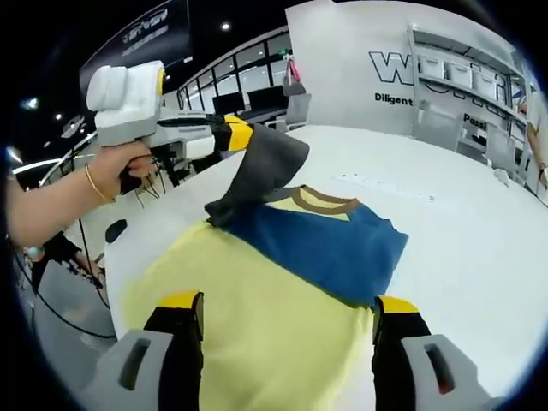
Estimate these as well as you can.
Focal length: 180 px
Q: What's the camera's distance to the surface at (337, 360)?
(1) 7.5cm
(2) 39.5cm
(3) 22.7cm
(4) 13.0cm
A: 4
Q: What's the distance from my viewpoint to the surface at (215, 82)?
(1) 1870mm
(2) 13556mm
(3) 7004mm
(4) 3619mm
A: 4
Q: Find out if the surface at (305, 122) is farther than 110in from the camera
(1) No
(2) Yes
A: 1
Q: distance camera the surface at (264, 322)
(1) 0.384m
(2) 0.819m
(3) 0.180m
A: 3
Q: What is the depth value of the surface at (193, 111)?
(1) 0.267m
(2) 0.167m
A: 2
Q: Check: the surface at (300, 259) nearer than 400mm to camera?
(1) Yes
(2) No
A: 1
